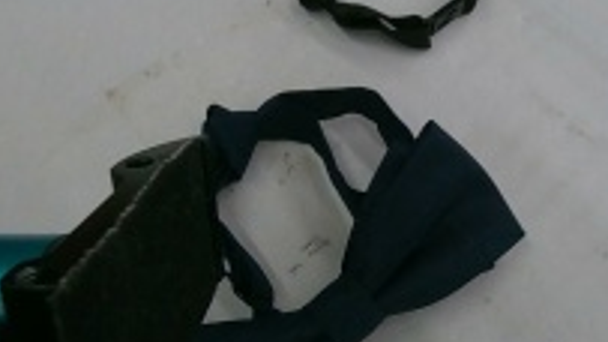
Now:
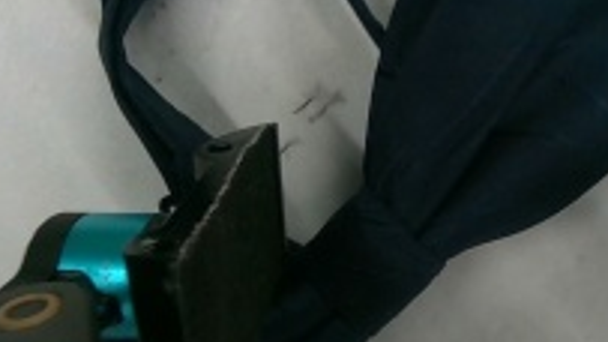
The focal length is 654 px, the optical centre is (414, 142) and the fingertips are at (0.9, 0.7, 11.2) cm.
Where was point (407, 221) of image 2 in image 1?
[368, 286]
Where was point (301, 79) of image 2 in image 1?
[306, 232]
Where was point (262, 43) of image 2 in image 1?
[285, 213]
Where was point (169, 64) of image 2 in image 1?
[232, 220]
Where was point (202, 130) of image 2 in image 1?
[248, 254]
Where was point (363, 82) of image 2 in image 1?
[343, 234]
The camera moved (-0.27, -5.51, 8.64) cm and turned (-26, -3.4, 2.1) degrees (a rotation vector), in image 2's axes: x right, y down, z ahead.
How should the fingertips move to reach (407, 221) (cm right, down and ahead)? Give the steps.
In image 1: (368, 286)
Lens distortion: small
Without the rotation = (368, 286) rotated by (26, 3.4, -2.1) degrees = (407, -15)
Disparity in y = -15 - 221 = -236 px
Pixels from centre = -15 - 142 = -157 px
Depth = (focal length × move down - pixels from centre × move ahead) / disparity = (654 × (-5.51) - (-157) × 8.64) / (-236) = (-3603.54 - (-1356.48)) / (-236) = -2247.06 / (-236) = 9.5 cm
Right of the camera = (x - centre x) × depth / focal length = (407 - 414) × 9.5 / 654 = -0.1 cm
Down from the camera = (y - centre y) × depth / focal length = (221 - 142) × 9.5 / 654 = 1.1 cm
From the fingertips = (right, down, depth) - fingertips = (-0.1, 1.1, 9.5) - (0.9, 0.7, 11.2) = (-1.0, 0.4, -1.7) cm
Between the fingers? yes
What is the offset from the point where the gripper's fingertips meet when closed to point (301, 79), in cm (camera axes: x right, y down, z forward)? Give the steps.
In image 1: (306, 232)
Lens distortion: small
Without the rotation = (306, 232) rotated by (26, 3.4, -2.1) degrees = (340, -69)
Disparity in y = -69 - 79 = -148 px
Pixels from centre = -69 - 142 = -211 px
Depth = (focal length × move down - pixels from centre × move ahead) / disparity = (654 × (-5.51) - (-211) × 8.64) / (-148) = (-3603.54 - (-1823.04)) / (-148) = -1780.5 / (-148) = 12.0 cm
Right of the camera = (x - centre x) × depth / focal length = (301 - 414) × 12.0 / 654 = -2.1 cm
Down from the camera = (y - centre y) × depth / focal length = (79 - 142) × 12.0 / 654 = -1.2 cm
From the fingertips = (right, down, depth) - fingertips = (-2.1, -1.2, 12.0) - (0.9, 0.7, 11.2) = (-3.0, -1.9, 0.8) cm
Between the fingers? maybe
